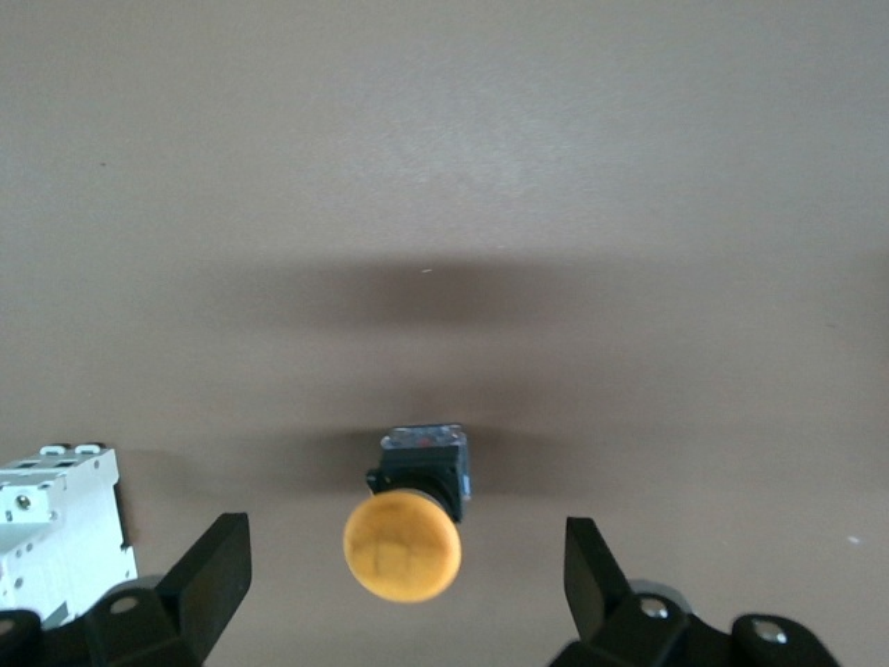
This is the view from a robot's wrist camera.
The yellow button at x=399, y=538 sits 17 cm from the camera.
